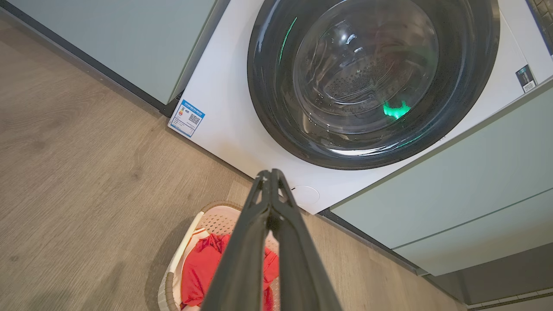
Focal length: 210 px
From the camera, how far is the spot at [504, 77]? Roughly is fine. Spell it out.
forty-two centimetres

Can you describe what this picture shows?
A dark gripper points down over a basket holding red fabric, on a wood-look floor in front of a white front-loading washing machine set between pale cabinets.

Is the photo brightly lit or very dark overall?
Brightly lit

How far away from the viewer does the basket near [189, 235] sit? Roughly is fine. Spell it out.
thirty-five centimetres

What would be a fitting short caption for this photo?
Gripper above a laundry basket

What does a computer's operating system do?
It manages the computer's hardware and lets other programs run.

